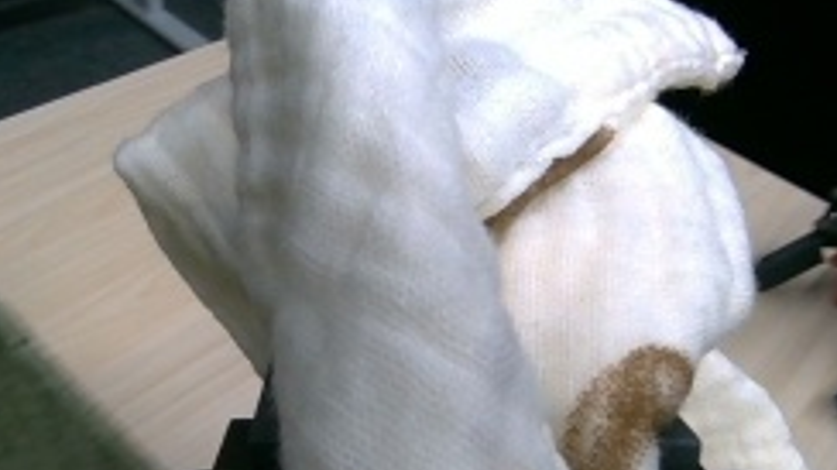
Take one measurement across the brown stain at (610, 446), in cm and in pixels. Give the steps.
True span ≈ 1.1 cm
Edge pixels: (563, 435), (657, 457)
Span in the image = √((657 - 563)² + (457 - 435)²) = 97 px
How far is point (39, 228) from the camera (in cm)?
40.7
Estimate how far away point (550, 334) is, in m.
0.080
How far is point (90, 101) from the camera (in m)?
0.487
